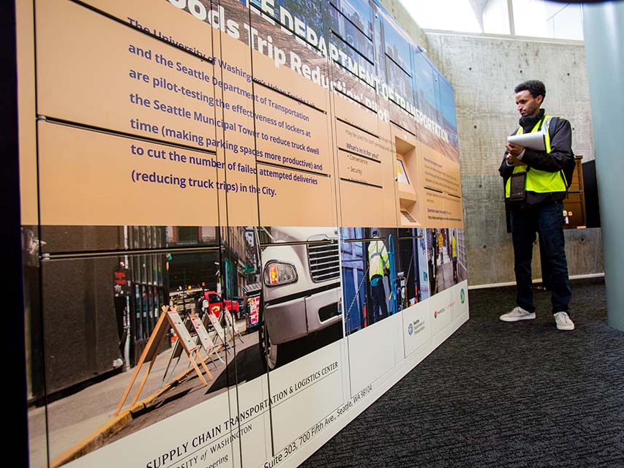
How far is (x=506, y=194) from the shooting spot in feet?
9.10

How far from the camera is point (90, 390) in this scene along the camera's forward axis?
691mm

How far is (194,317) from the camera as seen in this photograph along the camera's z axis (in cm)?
87

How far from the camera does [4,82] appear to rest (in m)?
0.60

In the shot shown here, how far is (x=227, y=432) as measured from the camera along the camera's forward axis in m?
0.93

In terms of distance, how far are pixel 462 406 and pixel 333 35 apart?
1.50 metres

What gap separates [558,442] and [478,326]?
167 cm

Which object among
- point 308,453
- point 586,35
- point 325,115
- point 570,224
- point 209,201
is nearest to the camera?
point 209,201

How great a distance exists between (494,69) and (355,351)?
4.58 meters

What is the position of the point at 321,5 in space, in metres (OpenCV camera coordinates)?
(0.04, -0.83, 1.42)

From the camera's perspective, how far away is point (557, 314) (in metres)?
2.50

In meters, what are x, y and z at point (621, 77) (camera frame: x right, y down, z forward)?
(1.88, -0.95, 2.29)

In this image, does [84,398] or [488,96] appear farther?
[488,96]

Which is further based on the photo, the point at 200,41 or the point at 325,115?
the point at 325,115

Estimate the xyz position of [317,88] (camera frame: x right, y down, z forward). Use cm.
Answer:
(2, -51, 137)

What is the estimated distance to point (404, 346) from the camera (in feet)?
6.14

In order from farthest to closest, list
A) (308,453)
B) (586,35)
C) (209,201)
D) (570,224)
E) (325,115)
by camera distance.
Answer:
(570,224) > (586,35) > (325,115) > (308,453) > (209,201)

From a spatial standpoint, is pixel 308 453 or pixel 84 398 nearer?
pixel 84 398

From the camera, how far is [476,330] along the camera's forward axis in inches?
104

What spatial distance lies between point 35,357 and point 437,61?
4.94m

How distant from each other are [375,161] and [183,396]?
1.24m

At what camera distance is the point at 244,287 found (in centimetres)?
101

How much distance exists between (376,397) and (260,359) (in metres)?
0.76
